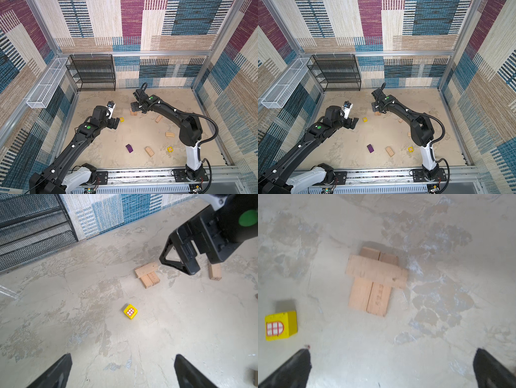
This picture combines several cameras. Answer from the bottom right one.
the tower @ (376, 279) depth along approach from the jaw tips:
11.4cm
L/R of the tower @ (376, 279) w.r.t. gripper:
left
